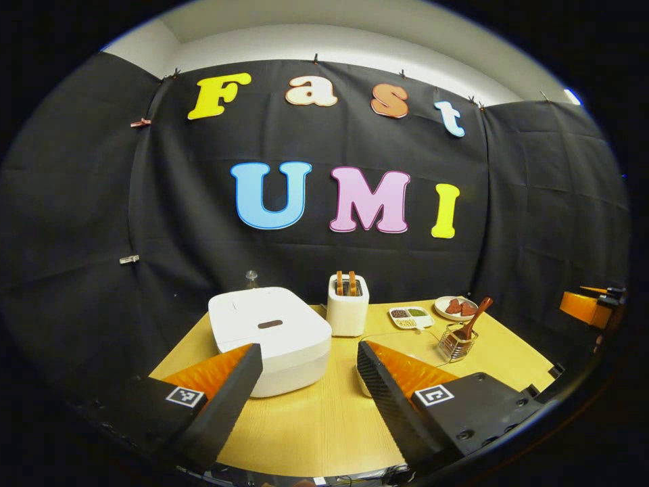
- width of the white toaster at (x=348, y=306) (meters): 0.12
- distance from the white rice cooker at (x=270, y=339) to the white toaster at (x=348, y=306) (meters): 0.30
